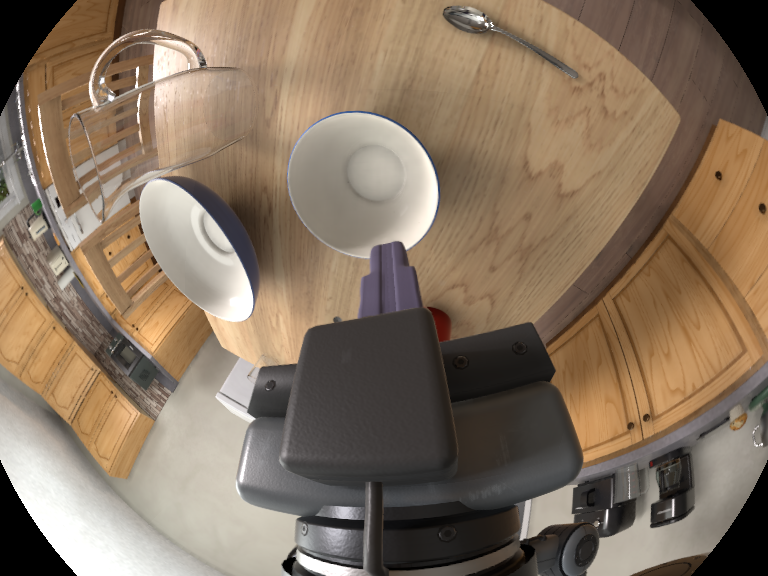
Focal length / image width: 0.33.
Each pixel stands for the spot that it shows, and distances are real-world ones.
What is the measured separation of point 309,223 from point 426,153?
0.144 metres

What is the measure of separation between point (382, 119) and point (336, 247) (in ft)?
0.469

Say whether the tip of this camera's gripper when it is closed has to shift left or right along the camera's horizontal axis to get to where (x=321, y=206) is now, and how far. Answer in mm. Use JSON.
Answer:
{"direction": "left", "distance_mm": 75}

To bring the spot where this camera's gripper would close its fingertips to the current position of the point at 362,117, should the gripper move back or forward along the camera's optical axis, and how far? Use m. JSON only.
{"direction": "forward", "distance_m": 0.027}

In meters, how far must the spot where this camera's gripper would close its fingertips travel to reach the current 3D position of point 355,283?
0.244

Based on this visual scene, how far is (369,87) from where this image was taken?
0.659 feet

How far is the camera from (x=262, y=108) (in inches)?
9.16

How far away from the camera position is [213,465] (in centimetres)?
153.8

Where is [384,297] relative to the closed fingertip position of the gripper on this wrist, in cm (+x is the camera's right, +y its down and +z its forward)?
(-0.4, 2.0, -4.6)

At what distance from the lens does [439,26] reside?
0.141 m

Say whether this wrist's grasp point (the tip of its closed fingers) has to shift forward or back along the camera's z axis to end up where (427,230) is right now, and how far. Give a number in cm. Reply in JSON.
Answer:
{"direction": "forward", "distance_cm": 6.8}

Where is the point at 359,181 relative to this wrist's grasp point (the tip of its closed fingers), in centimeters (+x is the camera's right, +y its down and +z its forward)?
(-3.3, -10.5, 11.4)

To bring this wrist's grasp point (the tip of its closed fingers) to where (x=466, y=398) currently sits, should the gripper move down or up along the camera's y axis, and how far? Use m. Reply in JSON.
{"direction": "down", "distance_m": 0.045}

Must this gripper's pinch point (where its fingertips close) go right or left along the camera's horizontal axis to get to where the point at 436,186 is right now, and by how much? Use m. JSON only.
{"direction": "right", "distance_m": 0.039}

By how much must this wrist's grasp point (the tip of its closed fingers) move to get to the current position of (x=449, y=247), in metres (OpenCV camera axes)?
(0.078, -0.035, 0.152)

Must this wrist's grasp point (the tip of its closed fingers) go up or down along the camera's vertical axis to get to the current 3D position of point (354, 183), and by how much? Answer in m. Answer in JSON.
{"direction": "up", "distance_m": 0.104}

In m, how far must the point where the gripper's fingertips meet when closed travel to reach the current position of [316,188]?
0.159

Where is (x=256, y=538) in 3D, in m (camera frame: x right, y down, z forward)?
(-1.097, 2.155, 1.206)

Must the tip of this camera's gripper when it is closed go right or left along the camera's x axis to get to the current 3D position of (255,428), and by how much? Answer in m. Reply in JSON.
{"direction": "left", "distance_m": 0.044}

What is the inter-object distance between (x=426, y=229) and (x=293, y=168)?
0.143 metres
